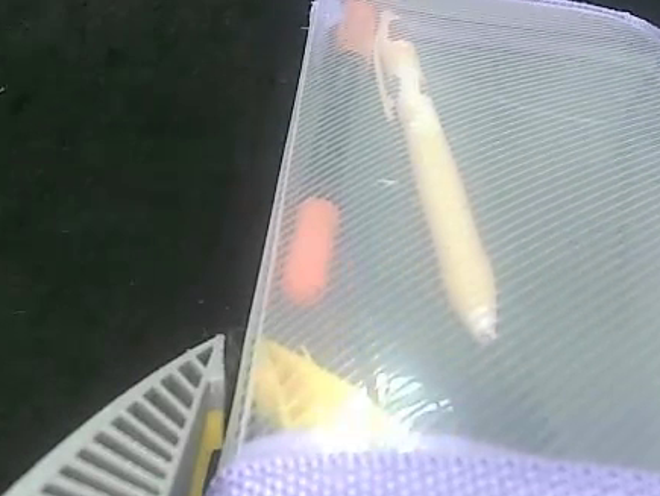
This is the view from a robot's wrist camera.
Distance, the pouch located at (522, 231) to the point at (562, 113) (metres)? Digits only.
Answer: 0.056
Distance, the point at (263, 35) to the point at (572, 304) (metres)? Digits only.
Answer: 0.135
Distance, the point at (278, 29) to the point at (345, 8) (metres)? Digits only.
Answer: 0.026
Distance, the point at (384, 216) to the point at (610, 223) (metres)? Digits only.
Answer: 0.077
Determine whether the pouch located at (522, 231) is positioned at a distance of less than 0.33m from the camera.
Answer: yep
